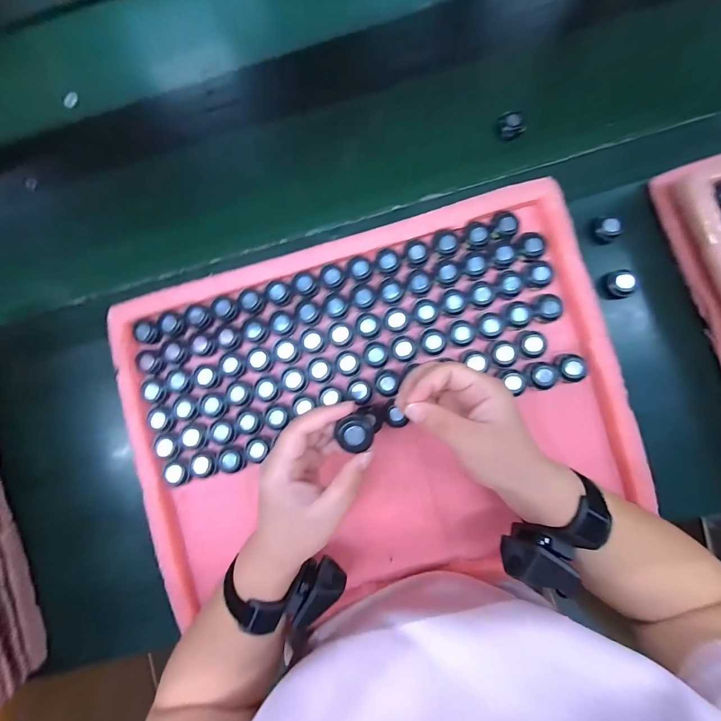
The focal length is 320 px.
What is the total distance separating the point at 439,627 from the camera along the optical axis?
24.5cm

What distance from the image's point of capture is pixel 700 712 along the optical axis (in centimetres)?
17.6

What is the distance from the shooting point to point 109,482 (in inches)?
19.02

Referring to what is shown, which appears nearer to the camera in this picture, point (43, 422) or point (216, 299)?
point (216, 299)

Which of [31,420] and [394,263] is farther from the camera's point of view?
[31,420]

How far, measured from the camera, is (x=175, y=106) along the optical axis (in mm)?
427

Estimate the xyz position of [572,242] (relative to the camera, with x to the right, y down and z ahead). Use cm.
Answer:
(21.7, -12.0, 32.5)

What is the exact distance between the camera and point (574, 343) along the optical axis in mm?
328

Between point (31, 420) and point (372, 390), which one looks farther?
point (31, 420)

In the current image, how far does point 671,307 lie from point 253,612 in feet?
1.676

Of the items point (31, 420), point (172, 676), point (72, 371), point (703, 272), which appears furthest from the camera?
point (72, 371)

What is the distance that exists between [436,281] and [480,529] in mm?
259

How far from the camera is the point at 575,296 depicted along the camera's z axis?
327mm

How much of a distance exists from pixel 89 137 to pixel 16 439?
409 millimetres

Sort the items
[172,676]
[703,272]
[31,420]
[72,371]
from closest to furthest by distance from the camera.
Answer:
1. [172,676]
2. [703,272]
3. [31,420]
4. [72,371]

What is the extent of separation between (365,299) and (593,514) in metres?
0.266

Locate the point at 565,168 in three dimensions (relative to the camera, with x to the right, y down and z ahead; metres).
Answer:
(0.235, -0.220, 0.365)

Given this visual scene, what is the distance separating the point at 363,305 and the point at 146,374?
24.9cm

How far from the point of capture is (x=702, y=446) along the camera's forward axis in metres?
0.371

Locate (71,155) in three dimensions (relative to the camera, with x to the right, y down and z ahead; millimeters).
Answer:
(-396, -280, 435)

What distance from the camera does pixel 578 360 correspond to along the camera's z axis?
1.048 ft

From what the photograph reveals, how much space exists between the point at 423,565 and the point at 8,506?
18.71 inches

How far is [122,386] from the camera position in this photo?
1.122 feet
